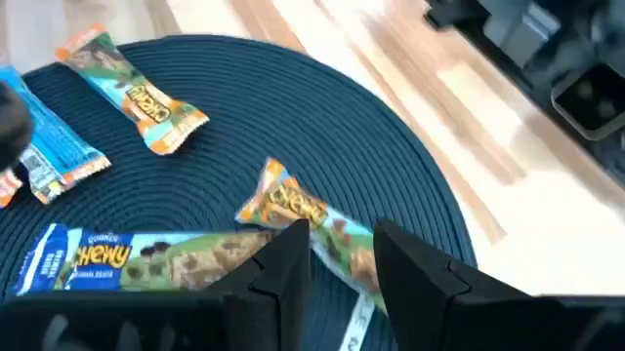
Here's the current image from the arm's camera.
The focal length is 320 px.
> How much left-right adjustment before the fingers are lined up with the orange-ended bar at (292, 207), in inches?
0.9 in left
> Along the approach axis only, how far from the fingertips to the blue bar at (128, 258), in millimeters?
~44 mm
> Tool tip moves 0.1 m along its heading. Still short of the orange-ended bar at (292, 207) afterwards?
no
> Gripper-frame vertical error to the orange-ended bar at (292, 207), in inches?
0.9 in down
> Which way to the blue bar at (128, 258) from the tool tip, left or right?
left
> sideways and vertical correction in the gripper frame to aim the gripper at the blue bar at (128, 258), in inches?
4.3 in left; 1.6 in down
